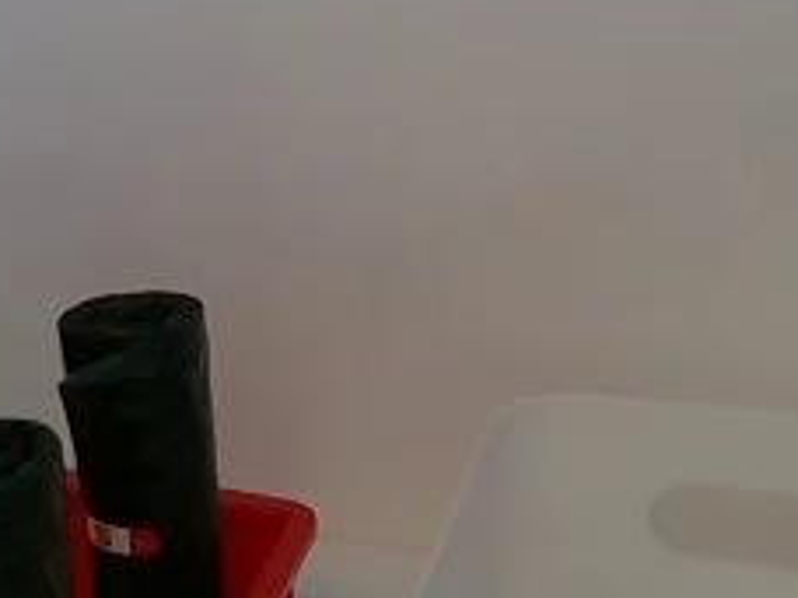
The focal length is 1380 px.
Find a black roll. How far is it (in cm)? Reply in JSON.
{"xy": [138, 375], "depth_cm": 42.0}
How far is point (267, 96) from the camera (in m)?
0.554
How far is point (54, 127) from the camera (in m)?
0.583
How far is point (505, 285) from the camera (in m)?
0.557
